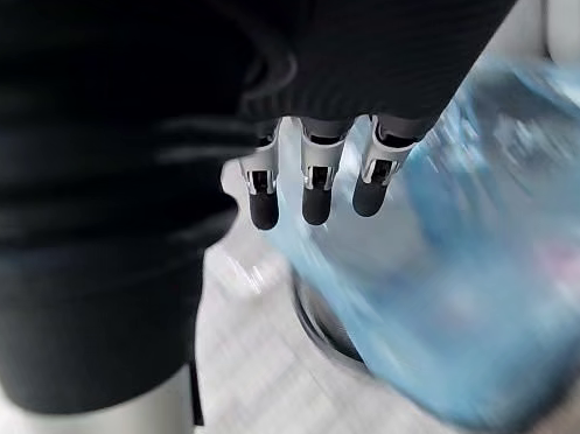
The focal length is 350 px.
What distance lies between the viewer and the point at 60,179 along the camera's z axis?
0.045 m

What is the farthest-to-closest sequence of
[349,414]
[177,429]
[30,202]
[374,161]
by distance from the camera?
[349,414], [374,161], [177,429], [30,202]

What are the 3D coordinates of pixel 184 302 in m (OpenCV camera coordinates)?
(-0.019, 0.016, 0.063)

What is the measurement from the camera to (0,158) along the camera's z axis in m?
0.042

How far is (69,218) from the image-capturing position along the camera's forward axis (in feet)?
0.153

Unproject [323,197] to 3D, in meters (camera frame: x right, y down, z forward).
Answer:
(0.017, -0.009, 0.177)

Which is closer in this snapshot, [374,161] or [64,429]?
[64,429]

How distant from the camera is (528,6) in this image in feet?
1.204

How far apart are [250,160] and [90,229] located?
0.350ft

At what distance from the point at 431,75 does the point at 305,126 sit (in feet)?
0.193

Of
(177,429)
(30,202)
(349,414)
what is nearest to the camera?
(30,202)

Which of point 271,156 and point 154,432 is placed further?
point 271,156

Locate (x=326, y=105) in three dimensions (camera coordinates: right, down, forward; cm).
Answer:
(0.8, -2.4, 7.9)

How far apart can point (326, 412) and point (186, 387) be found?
0.411m

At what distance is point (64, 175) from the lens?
0.045m

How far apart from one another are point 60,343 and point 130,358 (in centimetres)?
1.1

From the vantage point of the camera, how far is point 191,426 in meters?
0.073

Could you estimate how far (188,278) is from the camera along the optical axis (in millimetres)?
62

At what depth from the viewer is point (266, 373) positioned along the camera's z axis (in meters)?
0.494

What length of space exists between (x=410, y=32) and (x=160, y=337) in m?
0.069

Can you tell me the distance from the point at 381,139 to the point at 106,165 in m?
0.102

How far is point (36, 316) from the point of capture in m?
0.050
